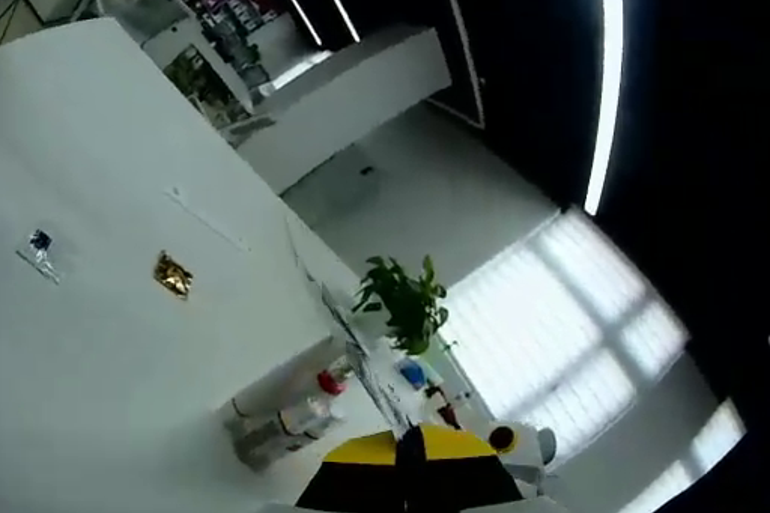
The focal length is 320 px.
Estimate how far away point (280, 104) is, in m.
2.582
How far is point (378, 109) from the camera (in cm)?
291.9
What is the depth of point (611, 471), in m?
1.700
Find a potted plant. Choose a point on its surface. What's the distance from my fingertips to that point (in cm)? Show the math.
Where the fingertips would meet: pixel (394, 402), depth ~ 12.4 cm
Potted plant: pixel (409, 300), depth ~ 109.4 cm
Ahead = object depth - fingertip depth = 109.4 - 12.4 = 97.0 cm
Right of the fingertips ~ 3.5 cm
Down from the fingertips ~ 1.7 cm
Straight-line distance = sqrt(ahead**2 + right**2 + down**2) = sqrt(97.0**2 + 3.5**2 + 1.7**2) = 97.1 cm
